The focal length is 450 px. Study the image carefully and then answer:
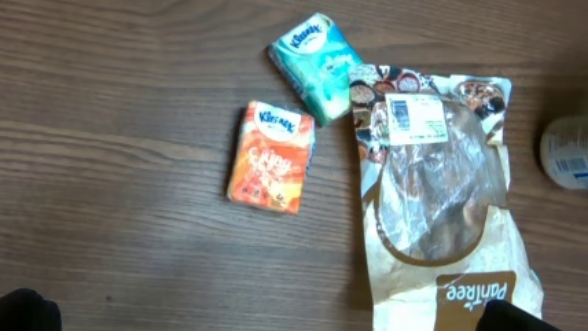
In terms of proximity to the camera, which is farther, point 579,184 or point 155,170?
point 579,184

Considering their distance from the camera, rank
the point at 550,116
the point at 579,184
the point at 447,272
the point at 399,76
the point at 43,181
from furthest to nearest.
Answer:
the point at 550,116 → the point at 579,184 → the point at 399,76 → the point at 447,272 → the point at 43,181

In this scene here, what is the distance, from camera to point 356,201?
365mm

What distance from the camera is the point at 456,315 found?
0.319m

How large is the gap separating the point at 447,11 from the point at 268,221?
0.253 m

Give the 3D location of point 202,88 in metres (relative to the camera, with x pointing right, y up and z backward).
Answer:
(-0.071, 0.059, -0.339)

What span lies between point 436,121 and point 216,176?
175 millimetres

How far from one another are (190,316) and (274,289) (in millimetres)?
64

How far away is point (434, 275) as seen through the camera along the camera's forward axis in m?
0.324

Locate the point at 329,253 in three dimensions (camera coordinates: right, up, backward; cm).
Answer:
(2.7, -6.9, -35.3)

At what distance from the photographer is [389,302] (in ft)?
1.020

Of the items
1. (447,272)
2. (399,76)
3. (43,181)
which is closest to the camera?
(43,181)

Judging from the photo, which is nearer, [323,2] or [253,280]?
[253,280]

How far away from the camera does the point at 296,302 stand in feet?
1.117

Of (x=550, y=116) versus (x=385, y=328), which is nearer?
(x=385, y=328)

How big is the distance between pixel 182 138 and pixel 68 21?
12.0 cm

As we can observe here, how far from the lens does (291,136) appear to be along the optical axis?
324 mm

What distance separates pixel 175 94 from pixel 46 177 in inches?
4.30

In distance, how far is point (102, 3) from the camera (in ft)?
1.065

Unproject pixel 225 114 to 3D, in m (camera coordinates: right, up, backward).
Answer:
(-0.053, 0.039, -0.342)

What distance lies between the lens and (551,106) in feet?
1.425

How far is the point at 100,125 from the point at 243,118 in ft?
0.347

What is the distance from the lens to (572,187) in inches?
15.87
